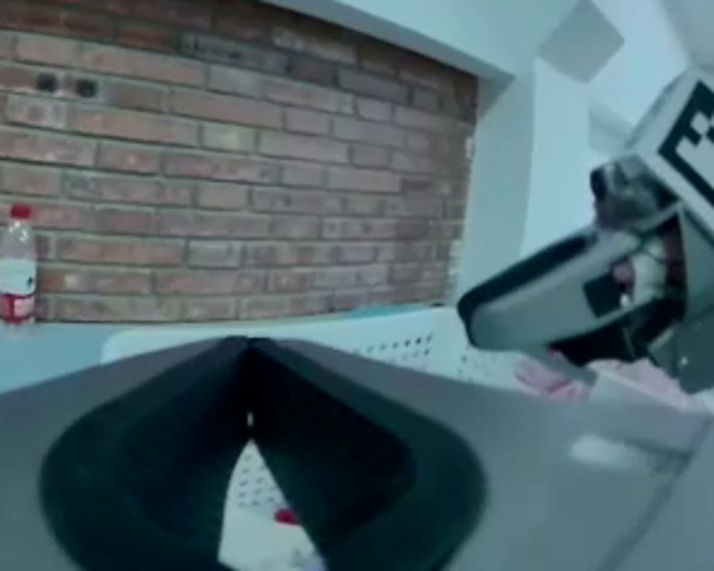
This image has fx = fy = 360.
In this image, the depth of point 59,139 is roughly 45cm.
In this image, the depth of point 239,112 is roughly 63cm.
In this image, the depth of point 176,71 is roughly 53cm.
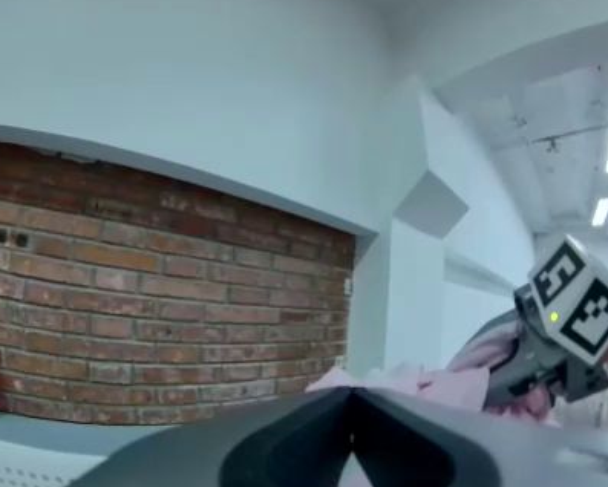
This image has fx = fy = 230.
In this image, the depth of point 311,285 is roughly 82cm.
In this image, the depth of point 532,109 is roughly 150cm.
In this image, the depth of point 406,106 is roughly 87cm.
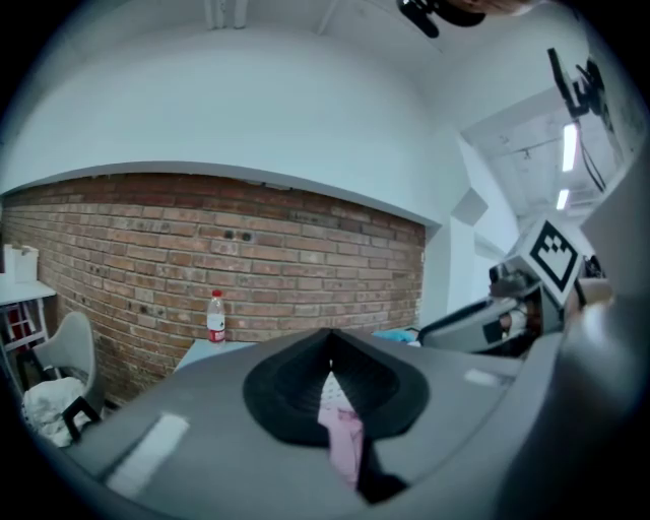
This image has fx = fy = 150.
In this image, the depth of point 412,325 is roughly 90cm.
In this image, the depth of point 254,264 is roughly 58cm.
In this image, the depth of point 439,286 is roughly 84cm.
